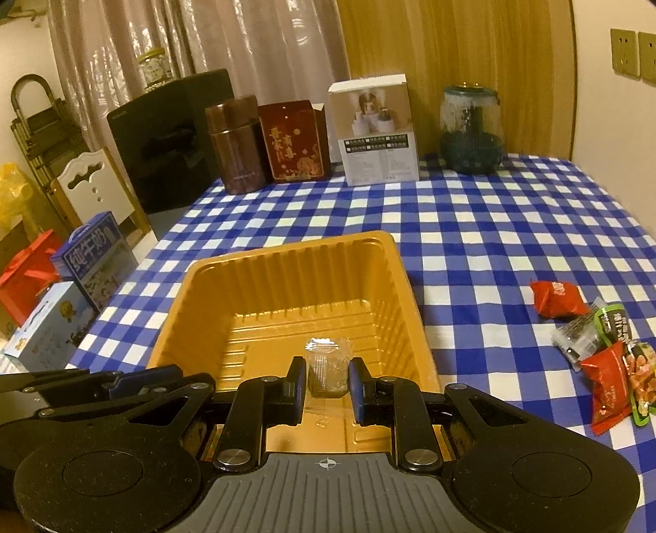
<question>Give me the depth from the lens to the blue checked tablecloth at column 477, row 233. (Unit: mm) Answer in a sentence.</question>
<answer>From where the picture was taken, the blue checked tablecloth at column 477, row 233 is about 394 millimeters away.</answer>
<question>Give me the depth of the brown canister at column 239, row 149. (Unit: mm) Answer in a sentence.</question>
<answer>From where the picture was taken, the brown canister at column 239, row 149 is about 587 millimeters away.</answer>
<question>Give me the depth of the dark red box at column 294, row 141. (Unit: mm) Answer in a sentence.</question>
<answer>From where the picture was taken, the dark red box at column 294, row 141 is about 573 millimeters away.</answer>
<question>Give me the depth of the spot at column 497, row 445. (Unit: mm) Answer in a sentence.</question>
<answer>From where the picture was taken, the spot at column 497, row 445 is about 54 millimeters away.</answer>
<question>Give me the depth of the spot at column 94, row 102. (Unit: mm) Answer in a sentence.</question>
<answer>From where the picture was taken, the spot at column 94, row 102 is about 1412 millimeters away.</answer>
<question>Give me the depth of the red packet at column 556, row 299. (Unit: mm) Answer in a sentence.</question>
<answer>From where the picture was taken, the red packet at column 556, row 299 is about 249 millimeters away.</answer>
